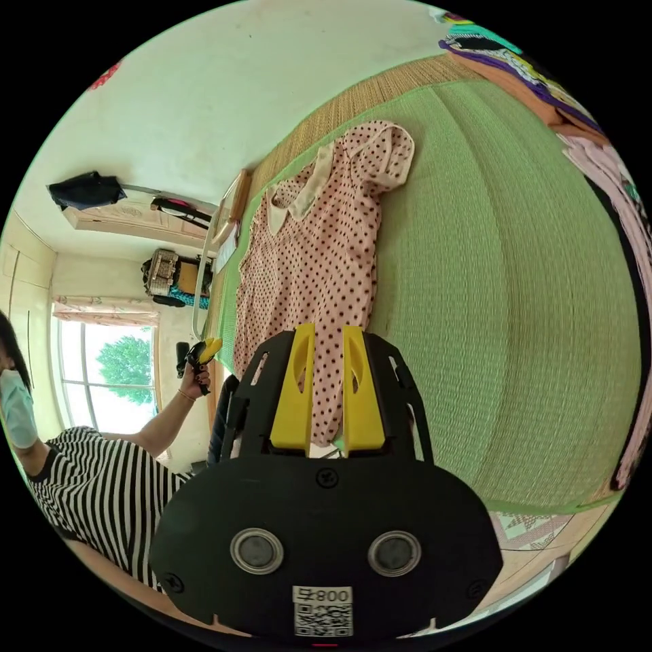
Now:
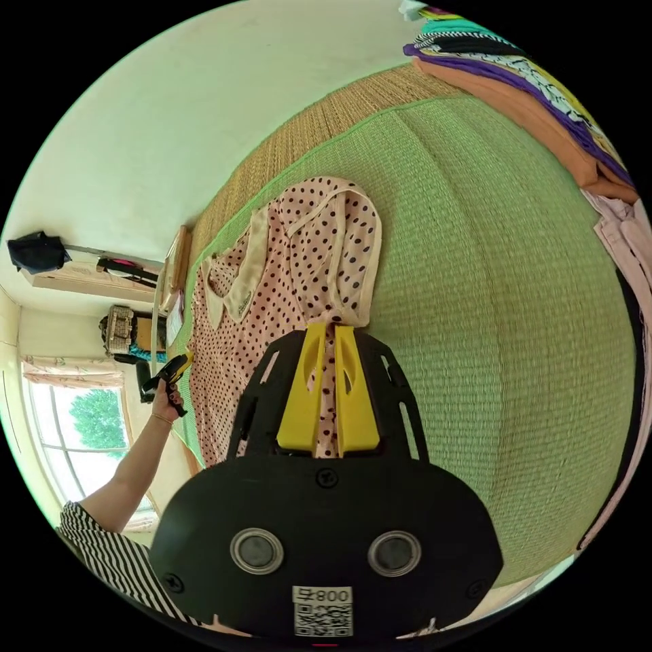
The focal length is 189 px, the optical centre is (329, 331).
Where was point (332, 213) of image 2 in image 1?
[383, 140]
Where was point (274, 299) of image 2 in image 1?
[335, 195]
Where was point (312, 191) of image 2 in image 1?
[368, 128]
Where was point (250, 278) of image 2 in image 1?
[316, 186]
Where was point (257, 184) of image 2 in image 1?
[322, 132]
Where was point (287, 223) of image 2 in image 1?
[349, 149]
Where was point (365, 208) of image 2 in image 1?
[405, 138]
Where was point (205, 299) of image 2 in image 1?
[267, 216]
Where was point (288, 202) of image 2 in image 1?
[351, 135]
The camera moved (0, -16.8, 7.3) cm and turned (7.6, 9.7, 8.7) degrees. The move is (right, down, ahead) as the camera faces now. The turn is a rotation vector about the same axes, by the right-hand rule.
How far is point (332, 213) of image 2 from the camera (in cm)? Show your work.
In image 1: (383, 140)
Lens distortion: too large to triangulate
Depth by eye ~ 20.3 cm
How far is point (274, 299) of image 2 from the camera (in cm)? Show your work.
In image 1: (335, 195)
Lens distortion: too large to triangulate
Depth by eye ~ 27.2 cm
